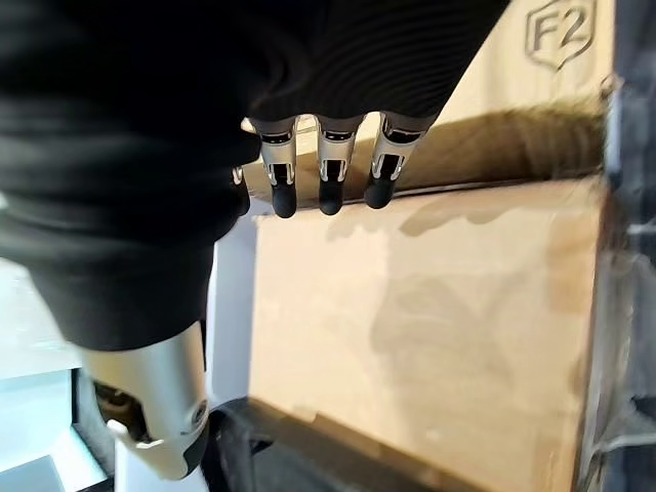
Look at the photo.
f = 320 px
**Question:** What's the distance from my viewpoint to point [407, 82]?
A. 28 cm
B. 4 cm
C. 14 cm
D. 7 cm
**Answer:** D.

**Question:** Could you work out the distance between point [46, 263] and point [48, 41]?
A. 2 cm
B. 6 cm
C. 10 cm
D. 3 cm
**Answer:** D.

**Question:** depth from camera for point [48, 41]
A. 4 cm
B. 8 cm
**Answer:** A.

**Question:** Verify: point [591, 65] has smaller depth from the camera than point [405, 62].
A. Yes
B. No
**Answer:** B.

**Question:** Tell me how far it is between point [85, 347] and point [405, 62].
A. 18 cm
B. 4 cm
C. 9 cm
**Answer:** C.

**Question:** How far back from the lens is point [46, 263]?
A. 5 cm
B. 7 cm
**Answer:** A.

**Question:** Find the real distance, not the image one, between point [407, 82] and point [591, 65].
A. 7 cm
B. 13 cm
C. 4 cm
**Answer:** B.

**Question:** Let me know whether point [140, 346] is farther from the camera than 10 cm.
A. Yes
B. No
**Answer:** B.

